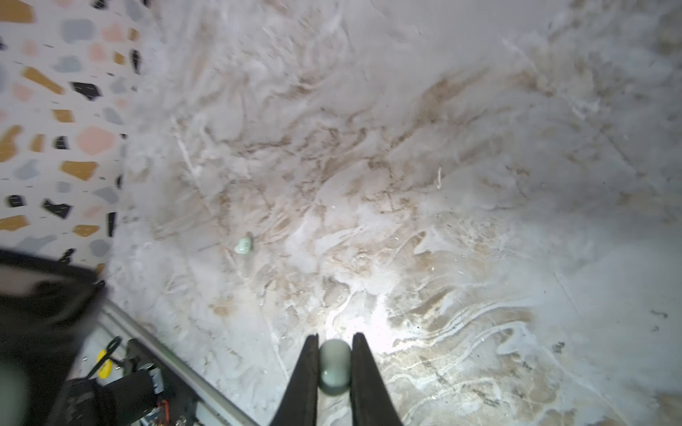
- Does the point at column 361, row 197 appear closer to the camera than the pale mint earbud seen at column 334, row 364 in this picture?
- Nope.
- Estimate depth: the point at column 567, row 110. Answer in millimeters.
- 179 millimeters.
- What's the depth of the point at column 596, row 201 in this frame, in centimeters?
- 16.8 centimeters.
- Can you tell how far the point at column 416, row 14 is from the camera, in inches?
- 9.3 inches.
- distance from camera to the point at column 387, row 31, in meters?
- 0.249 meters.
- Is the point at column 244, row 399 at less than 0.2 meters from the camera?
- Nope.
